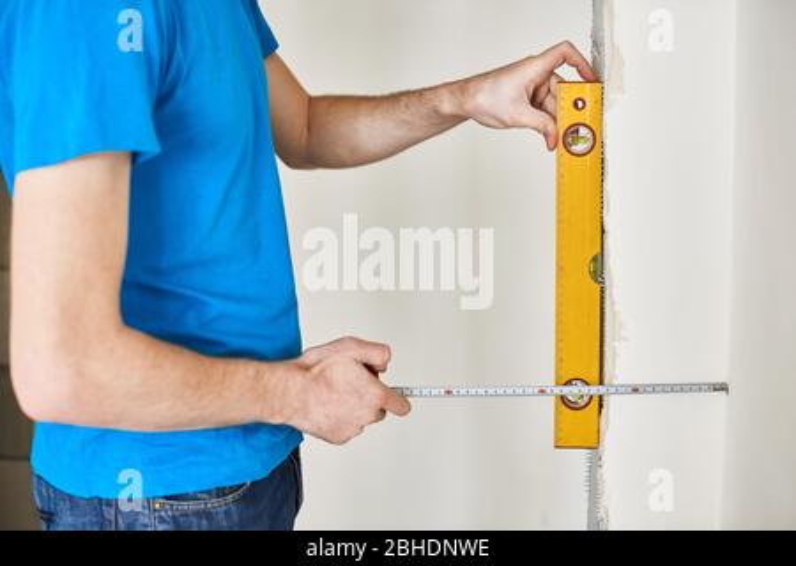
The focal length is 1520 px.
[INFO] the blue jeans near (183, 510) depth value: 1.45 m
[INFO] depth to the measuring tape near (566, 395): 1.80 m
[INFO] the yellow spirit level near (581, 260) observed depth: 1.83 m
